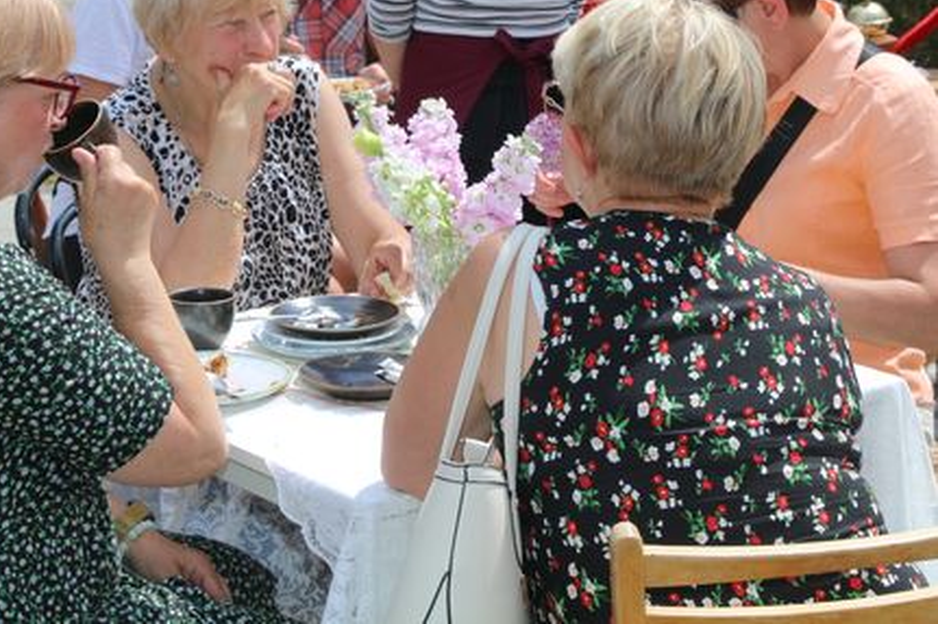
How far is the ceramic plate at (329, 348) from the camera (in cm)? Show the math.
Edge pixels: (253, 340), (415, 338)
True span ≈ 27.7 cm
Span in pixels = sqrt((415 - 253)^2 + (340 - 338)^2) = 162 px
Focal length ≈ 1650 px
Depth = focal length * true span / span in pixels = 1650 * 27.7 / 162 = 282.1 cm
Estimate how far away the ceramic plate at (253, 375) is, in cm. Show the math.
Edge pixels: (207, 377), (295, 372)
True span ≈ 14.2 cm
Span in pixels = sqrt((295 - 207)^2 + (377 - 372)^2) = 88 px
Depth = focal length * true span / span in pixels = 1650 * 14.2 / 88 = 266.2 cm
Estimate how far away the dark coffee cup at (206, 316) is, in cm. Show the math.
Edge pixels: (169, 297), (234, 297)
True span ≈ 10.8 cm
Span in pixels = 234 - 169 = 65 px
Depth = focal length * true span / span in pixels = 1650 * 10.8 / 65 = 274.2 cm
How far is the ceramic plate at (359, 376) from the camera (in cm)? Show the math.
Edge pixels: (300, 376), (400, 376)
True span ≈ 15.9 cm
Span in pixels = 400 - 300 = 100 px
Depth = focal length * true span / span in pixels = 1650 * 15.9 / 100 = 262.4 cm
